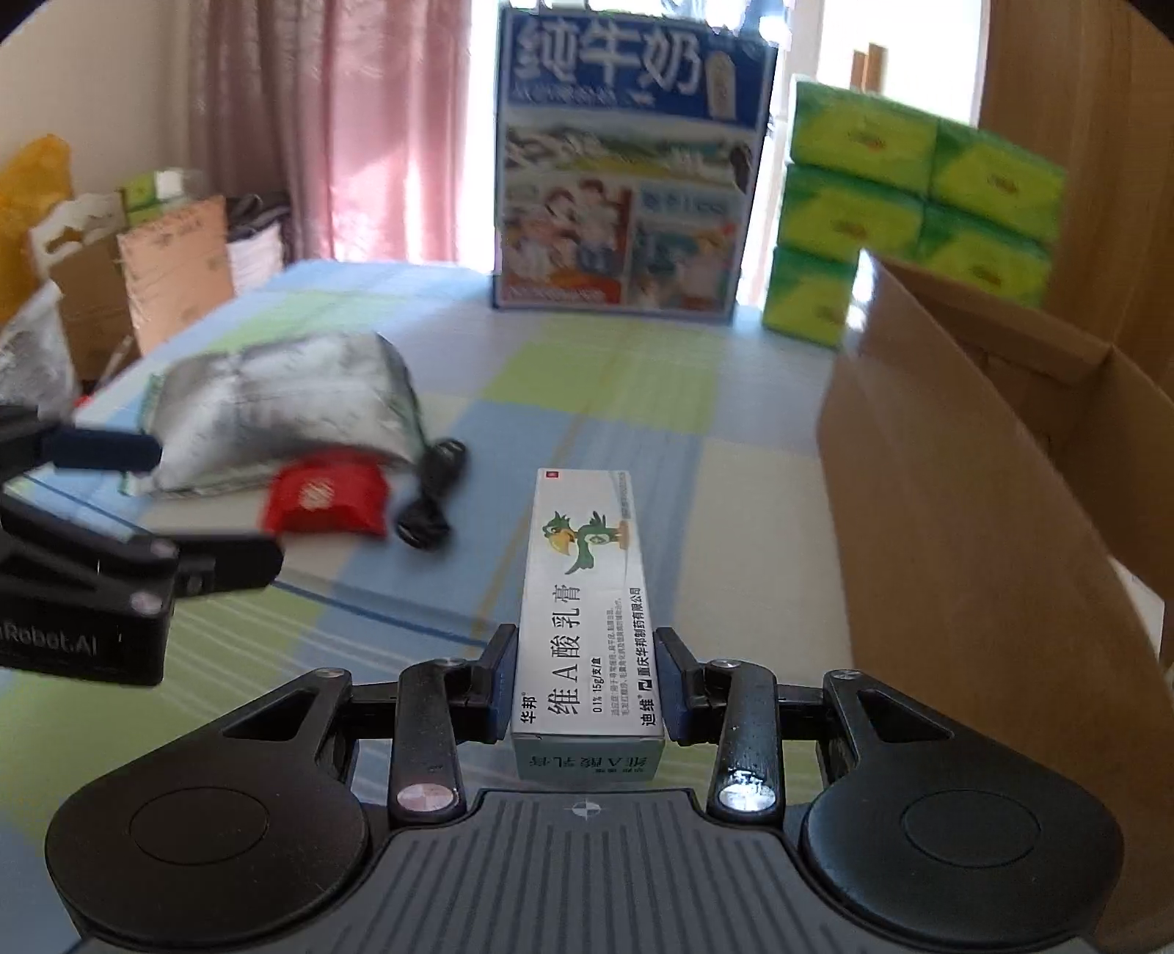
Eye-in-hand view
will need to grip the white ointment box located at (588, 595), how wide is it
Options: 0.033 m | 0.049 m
0.033 m

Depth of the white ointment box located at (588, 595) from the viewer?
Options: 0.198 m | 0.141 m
0.141 m

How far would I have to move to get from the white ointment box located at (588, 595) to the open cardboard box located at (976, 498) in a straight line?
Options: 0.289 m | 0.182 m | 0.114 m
0.114 m

